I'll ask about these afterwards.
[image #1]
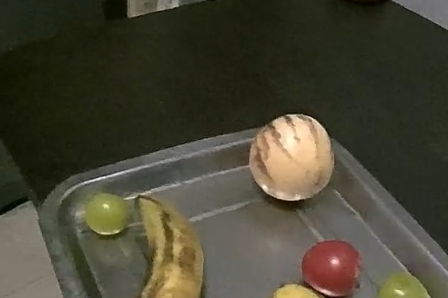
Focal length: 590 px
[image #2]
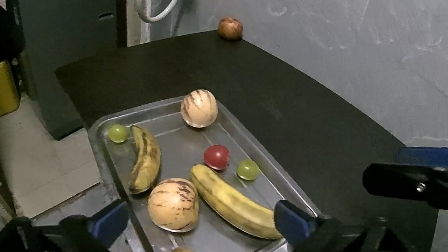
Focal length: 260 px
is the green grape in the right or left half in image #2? left
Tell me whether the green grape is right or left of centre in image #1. left
